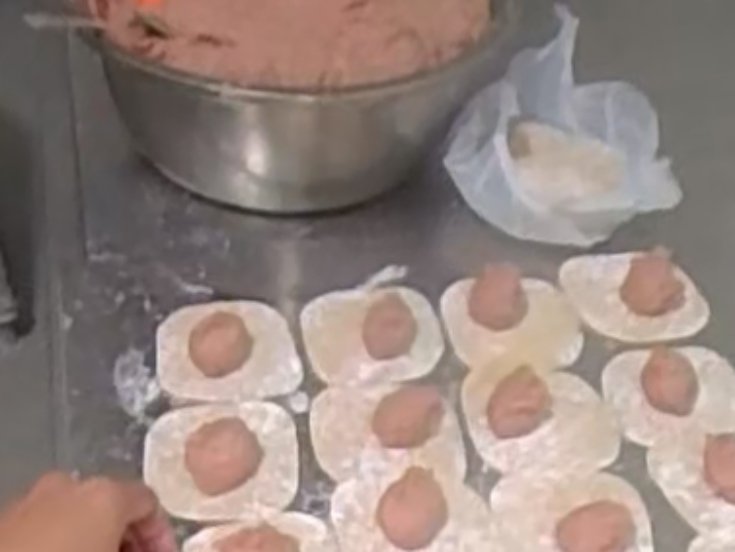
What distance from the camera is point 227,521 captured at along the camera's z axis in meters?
0.65

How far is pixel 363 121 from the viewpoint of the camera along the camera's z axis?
79.0cm

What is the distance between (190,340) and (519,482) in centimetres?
19.5

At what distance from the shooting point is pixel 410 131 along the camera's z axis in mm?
808

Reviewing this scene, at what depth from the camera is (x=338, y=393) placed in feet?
2.40

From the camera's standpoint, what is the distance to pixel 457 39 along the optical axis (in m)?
0.87

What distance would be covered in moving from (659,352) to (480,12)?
0.916ft

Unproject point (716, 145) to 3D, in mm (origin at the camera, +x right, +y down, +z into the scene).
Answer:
(239, -90, 925)

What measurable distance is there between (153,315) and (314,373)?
0.11 meters

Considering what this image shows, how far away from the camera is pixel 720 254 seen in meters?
0.89

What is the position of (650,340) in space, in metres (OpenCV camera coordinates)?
(0.163, 0.037, 0.780)

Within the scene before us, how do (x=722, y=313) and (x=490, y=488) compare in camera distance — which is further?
(x=722, y=313)

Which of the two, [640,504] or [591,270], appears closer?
[640,504]

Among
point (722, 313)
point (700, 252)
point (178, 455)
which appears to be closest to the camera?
point (178, 455)

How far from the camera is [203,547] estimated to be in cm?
63.5

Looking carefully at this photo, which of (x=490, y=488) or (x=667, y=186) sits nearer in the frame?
(x=490, y=488)

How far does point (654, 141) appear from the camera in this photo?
0.86 metres

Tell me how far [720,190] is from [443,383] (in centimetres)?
29.3

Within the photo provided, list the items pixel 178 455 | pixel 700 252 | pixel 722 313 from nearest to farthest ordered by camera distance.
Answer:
pixel 178 455 < pixel 722 313 < pixel 700 252

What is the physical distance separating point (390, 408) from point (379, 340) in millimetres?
50

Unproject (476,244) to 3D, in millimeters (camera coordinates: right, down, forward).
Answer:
(67, -19, 826)

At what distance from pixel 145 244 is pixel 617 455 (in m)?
0.35

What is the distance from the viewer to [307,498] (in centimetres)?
67.8
